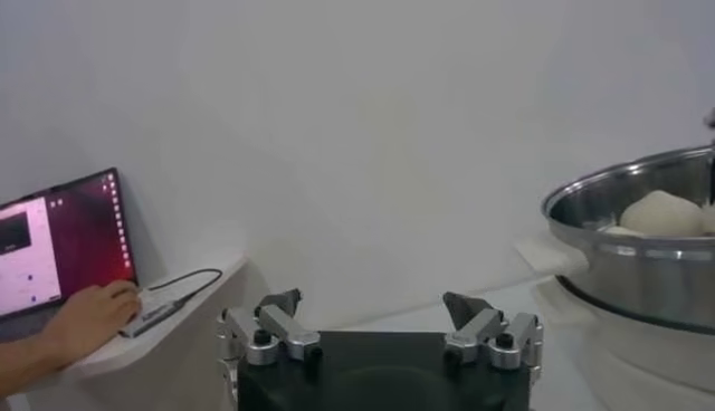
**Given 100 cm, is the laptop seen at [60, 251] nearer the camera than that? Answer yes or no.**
yes

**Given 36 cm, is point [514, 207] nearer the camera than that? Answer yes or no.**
no

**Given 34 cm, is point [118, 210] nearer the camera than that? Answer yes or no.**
no

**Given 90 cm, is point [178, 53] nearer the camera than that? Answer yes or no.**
yes

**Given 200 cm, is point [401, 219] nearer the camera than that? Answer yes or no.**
yes

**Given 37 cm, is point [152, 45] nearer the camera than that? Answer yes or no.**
no

